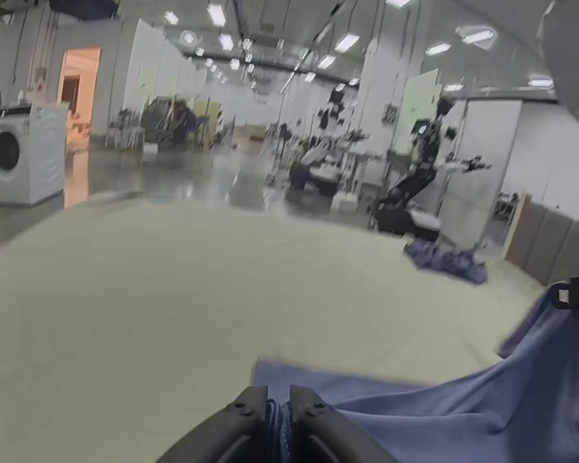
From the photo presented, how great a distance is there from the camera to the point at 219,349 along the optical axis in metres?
0.409

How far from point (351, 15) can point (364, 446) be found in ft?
27.594

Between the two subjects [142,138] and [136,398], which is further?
[142,138]

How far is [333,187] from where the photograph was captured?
431.3cm

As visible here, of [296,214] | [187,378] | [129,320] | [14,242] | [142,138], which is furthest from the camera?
[142,138]

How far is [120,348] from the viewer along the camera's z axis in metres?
0.357

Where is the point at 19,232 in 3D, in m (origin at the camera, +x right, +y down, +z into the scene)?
(-1.795, -0.044, 1.473)

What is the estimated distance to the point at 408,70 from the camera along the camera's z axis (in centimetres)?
573.4

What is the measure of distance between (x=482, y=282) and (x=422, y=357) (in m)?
0.649

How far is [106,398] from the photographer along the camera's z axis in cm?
27.3

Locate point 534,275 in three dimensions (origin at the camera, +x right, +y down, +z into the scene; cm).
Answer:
(119.9, 18.3, 114.3)

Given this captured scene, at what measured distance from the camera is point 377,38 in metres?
5.592

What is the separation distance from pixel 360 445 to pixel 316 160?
4.513 metres

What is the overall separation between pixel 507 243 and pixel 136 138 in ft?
21.437

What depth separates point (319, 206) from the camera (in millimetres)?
3757

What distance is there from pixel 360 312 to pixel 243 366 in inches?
11.67

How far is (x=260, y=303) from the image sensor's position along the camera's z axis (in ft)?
1.803

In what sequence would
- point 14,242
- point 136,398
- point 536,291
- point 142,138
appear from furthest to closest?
point 142,138
point 536,291
point 14,242
point 136,398

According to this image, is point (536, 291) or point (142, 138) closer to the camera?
point (536, 291)

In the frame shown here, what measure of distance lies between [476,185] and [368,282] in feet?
9.984

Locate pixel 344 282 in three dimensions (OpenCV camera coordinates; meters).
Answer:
(0.135, 0.122, 0.714)

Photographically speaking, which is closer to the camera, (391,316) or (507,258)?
(391,316)

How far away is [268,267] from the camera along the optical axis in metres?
0.707
